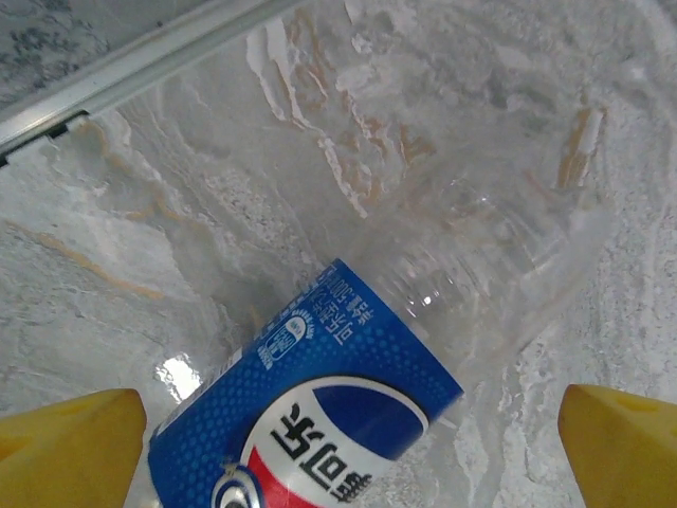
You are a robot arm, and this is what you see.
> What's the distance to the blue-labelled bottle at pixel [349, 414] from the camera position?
9.3 centimetres
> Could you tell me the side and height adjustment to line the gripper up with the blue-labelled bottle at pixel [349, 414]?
0.0 centimetres right and 0.1 centimetres down
